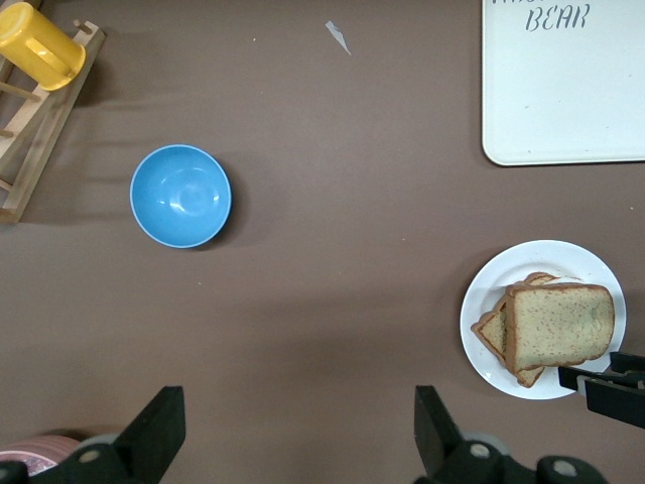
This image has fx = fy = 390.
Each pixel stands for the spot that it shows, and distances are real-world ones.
[request] Between the spot at <576, 331> and the spot at <302, 97>, what's the distance? Roughly is fine.
[reply] Roughly 48cm.
[request] How far back from the lens is the spot at <567, 24>? Roughly is fine.
[reply] Looks like 52cm.
[request] Where along the depth axis is the spot at <576, 331>, counting from the camera? Roughly is fine.
[reply] It's about 50cm away.
[request] What depth does the camera see the spot at <74, 289> at? Roughly is fine.
[reply] Maybe 58cm.
[request] distance from camera to the spot at <302, 97>? Roughly is fine.
[reply] I'd say 54cm.
[request] Could you tell me how far apart the spot at <567, 24> and the spot at <74, 289> really are? Roughly is fine.
[reply] roughly 79cm
